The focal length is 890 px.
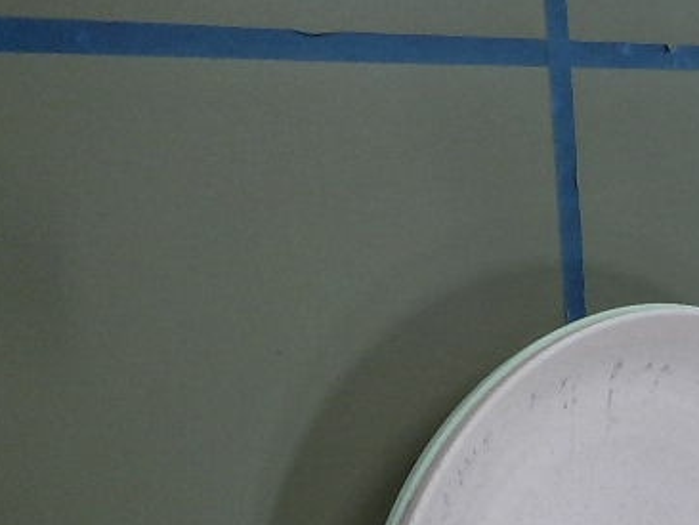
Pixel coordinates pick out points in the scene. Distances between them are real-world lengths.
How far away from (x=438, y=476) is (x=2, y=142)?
0.515ft

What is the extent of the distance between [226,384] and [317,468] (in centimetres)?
4.1

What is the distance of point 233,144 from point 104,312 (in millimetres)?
64

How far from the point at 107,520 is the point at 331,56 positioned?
0.16m

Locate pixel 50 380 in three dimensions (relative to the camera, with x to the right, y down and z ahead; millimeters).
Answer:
(-84, 34, 259)

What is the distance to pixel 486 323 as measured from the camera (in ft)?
1.01

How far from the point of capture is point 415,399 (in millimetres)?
299

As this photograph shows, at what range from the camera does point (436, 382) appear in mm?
302

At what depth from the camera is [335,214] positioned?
290mm

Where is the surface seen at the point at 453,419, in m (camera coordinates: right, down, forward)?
(0.033, 0.049, 0.276)

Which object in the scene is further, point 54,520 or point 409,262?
point 409,262

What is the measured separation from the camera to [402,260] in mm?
298

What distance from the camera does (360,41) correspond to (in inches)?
11.55

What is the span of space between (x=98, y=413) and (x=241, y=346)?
45 mm

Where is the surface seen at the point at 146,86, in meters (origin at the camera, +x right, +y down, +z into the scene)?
(-0.060, -0.052, 0.269)

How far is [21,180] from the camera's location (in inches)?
10.10

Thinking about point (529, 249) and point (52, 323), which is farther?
point (529, 249)

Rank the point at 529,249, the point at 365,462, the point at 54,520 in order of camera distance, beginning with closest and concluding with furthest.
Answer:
the point at 54,520 < the point at 365,462 < the point at 529,249

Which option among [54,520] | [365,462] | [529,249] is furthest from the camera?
[529,249]

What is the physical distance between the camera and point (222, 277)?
0.907ft

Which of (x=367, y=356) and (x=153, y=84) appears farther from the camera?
(x=367, y=356)

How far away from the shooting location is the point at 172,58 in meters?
0.27

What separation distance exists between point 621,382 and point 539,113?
10.1cm
